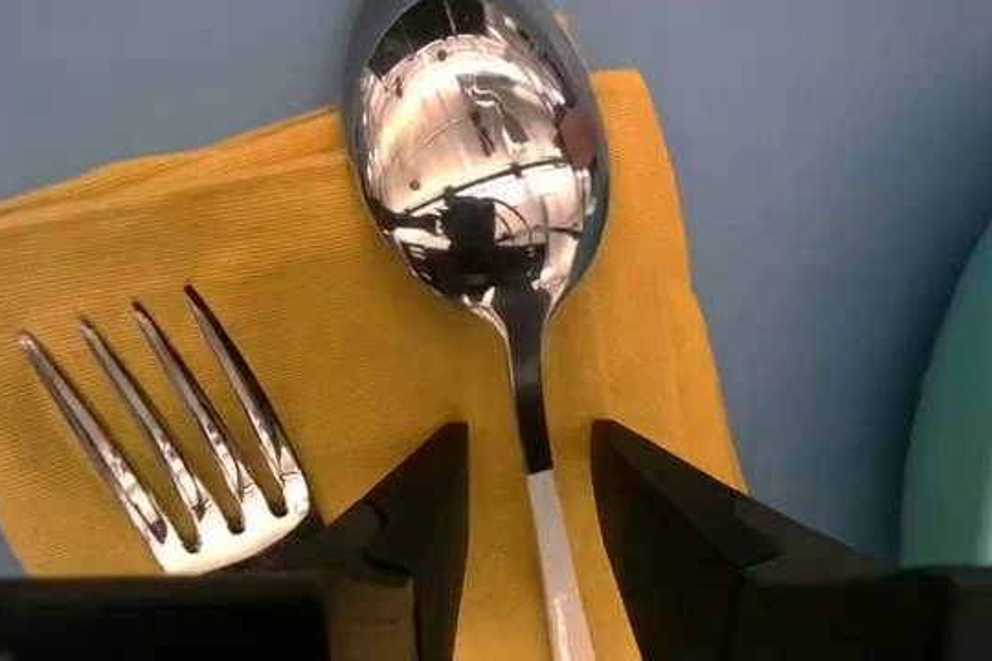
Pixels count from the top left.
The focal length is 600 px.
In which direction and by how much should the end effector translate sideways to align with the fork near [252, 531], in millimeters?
Something like 45 millimeters to the left.

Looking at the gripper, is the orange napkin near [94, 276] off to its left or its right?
The orange napkin near [94, 276]? left.

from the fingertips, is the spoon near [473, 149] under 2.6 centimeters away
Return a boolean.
False

